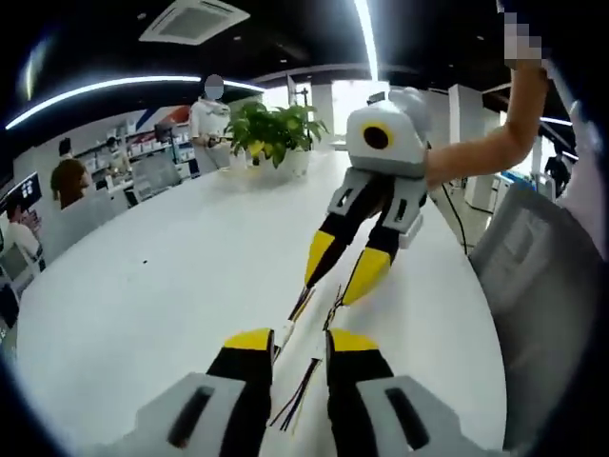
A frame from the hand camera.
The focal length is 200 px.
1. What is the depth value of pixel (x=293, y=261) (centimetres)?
It's about 31.0 cm away.
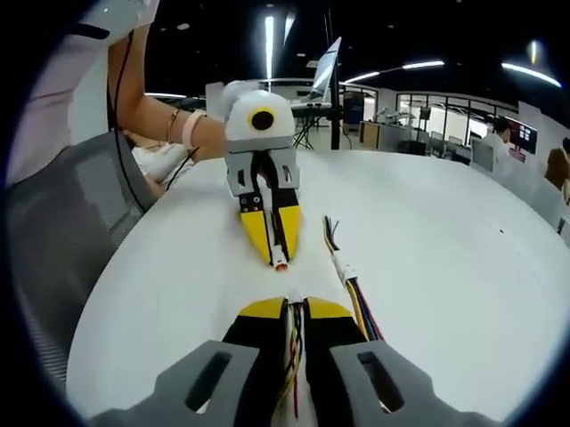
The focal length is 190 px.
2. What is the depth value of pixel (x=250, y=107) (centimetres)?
It's about 15.5 cm away.
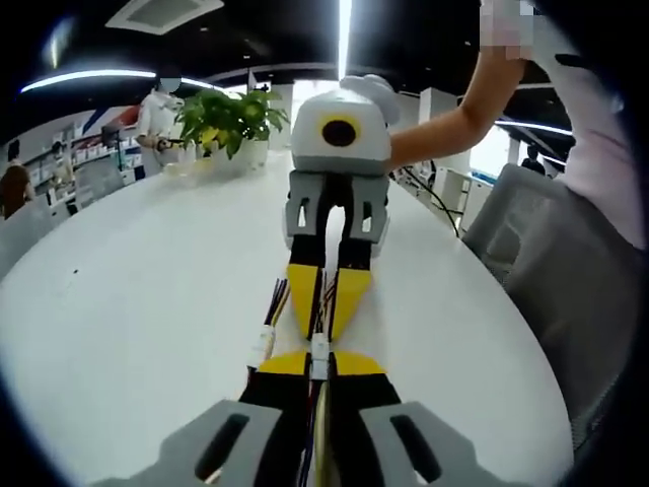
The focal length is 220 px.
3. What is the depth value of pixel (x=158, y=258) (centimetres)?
It's about 20.9 cm away.
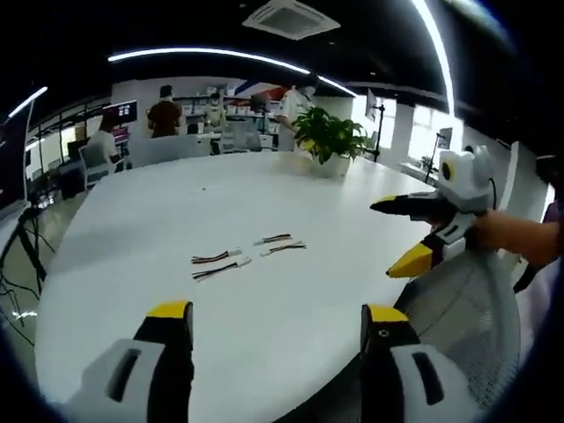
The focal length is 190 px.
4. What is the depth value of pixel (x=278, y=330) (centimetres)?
It's about 20.4 cm away.
